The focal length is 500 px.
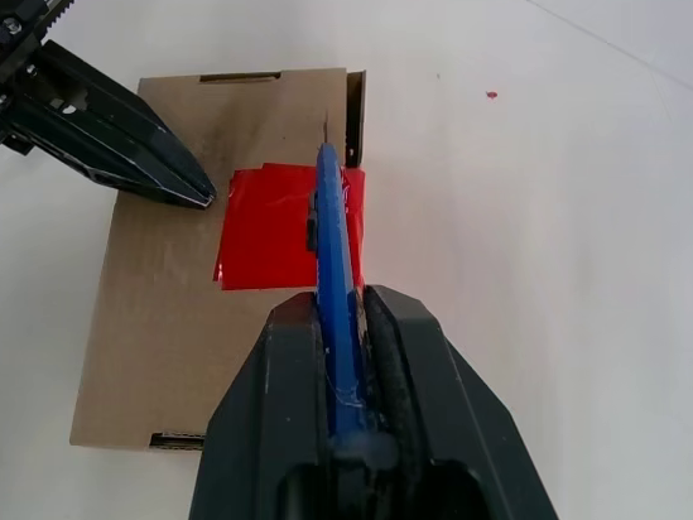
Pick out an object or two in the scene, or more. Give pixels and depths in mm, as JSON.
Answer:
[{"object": "blue cutter", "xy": [332, 231], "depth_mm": 97}]

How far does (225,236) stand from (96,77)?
0.218ft

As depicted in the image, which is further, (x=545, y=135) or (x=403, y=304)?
(x=545, y=135)

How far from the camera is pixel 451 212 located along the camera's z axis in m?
0.248

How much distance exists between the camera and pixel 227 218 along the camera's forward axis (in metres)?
0.164

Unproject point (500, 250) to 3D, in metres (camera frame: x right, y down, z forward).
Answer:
(0.073, -0.005, 0.240)

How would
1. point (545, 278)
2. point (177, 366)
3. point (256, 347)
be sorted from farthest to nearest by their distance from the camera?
point (545, 278)
point (177, 366)
point (256, 347)

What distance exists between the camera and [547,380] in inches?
8.55

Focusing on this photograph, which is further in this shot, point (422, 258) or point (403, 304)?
point (422, 258)

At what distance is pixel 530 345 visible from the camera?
0.223m

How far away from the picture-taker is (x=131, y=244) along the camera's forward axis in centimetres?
16.3

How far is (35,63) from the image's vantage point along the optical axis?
149 millimetres

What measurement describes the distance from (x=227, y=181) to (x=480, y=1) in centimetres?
22.4

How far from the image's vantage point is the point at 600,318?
22.7 centimetres

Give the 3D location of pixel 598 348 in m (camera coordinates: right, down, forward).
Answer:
(0.112, 0.039, 0.222)

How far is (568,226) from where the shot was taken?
243mm

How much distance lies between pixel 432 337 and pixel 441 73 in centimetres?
24.4
